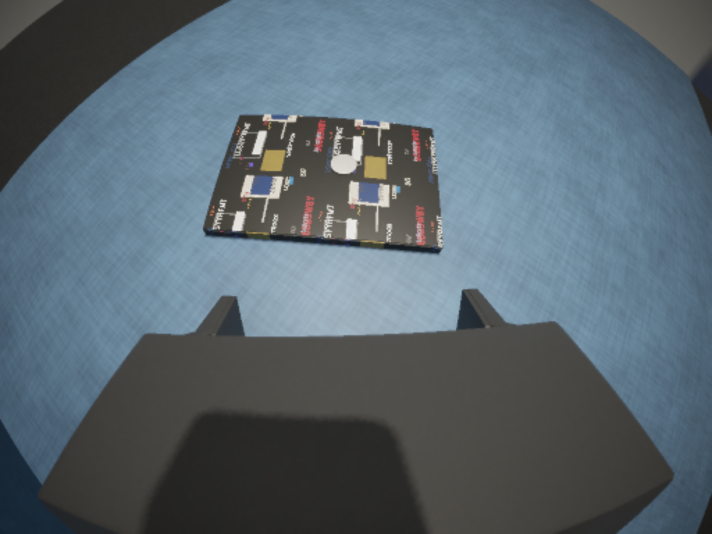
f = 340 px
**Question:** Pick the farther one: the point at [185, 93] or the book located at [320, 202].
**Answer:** The point at [185, 93].

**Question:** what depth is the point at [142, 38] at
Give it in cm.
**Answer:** About 138.7 cm.

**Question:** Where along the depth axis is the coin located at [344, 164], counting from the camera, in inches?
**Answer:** About 11.9 in.

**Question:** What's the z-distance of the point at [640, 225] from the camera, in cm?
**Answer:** About 33.0 cm.

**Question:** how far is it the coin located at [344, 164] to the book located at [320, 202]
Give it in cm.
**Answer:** About 4.6 cm.

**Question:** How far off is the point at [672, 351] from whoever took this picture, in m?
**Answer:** About 0.269 m.

